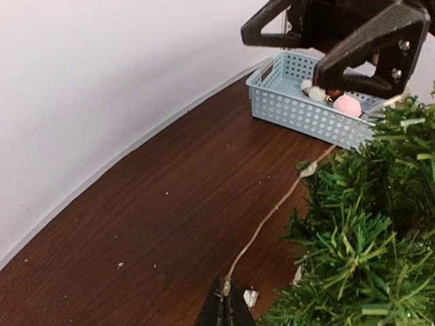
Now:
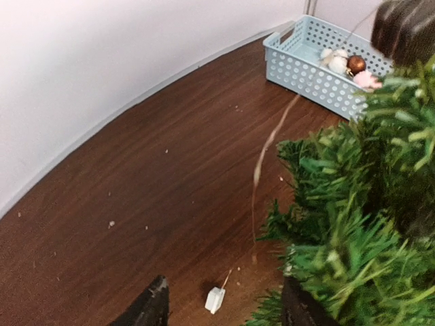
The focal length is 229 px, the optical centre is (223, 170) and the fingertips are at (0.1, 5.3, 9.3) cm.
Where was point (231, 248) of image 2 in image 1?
[238, 275]
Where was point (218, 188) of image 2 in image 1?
[219, 223]
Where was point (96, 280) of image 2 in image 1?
[110, 320]
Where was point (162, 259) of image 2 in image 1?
[173, 293]
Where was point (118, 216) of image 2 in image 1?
[126, 257]
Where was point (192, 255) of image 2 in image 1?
[201, 286]
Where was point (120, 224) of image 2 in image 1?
[129, 264]
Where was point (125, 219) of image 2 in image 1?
[133, 259]
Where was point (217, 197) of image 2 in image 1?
[218, 232]
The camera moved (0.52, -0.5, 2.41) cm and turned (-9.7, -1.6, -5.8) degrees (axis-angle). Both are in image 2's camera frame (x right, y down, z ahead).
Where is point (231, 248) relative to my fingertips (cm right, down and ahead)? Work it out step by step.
In image 1: (238, 275)
Lens distortion: too large to triangulate
Estimated depth ≈ 27.8 cm
Right of the camera ≈ 1.0 cm
Down from the camera ≈ 9.8 cm
Offset = (right, down, depth) - fingertips = (1.0, 9.8, 27.8) - (0.1, 5.3, 9.3) = (0.9, 4.5, 18.5) cm
Between the fingers? no
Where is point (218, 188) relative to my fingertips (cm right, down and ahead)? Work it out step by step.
In image 1: (219, 223)
Lens distortion: small
Corrected for the turn = (219, 223) rotated by (9.7, 1.6, 5.8) degrees = (222, 183)
Disparity in y = 183 - 188 = -5 px, too small to triangulate
Estimated depth ≈ 31.9 cm
Right of the camera = (x - centre x) · depth / focal length = (218 - 223) · 31.9 / 229 = -0.7 cm
Down from the camera = (y - centre y) · depth / focal length = (188 - 170) · 31.9 / 229 = 2.5 cm
Offset = (right, down, depth) - fingertips = (-0.7, 2.5, 31.9) - (0.1, 5.3, 9.3) = (-0.8, -2.8, 22.6) cm
Between the fingers? no
